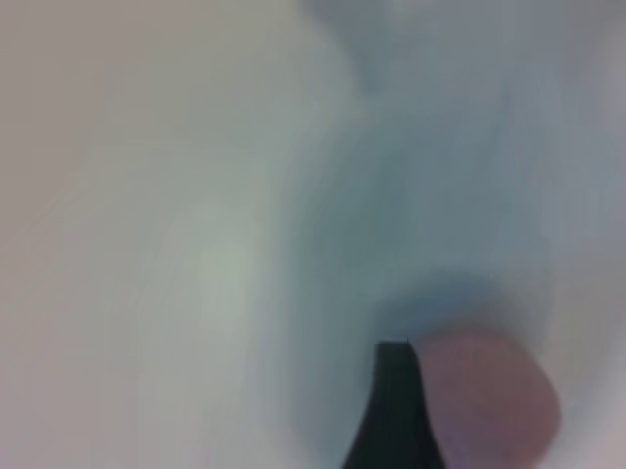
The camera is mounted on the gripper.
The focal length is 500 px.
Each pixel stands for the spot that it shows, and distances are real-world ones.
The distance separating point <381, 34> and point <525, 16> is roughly 6 centimetres.
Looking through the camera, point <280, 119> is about 21 centimetres away.
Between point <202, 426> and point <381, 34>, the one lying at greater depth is point <202, 426>.
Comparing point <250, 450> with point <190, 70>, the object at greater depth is point <250, 450>.
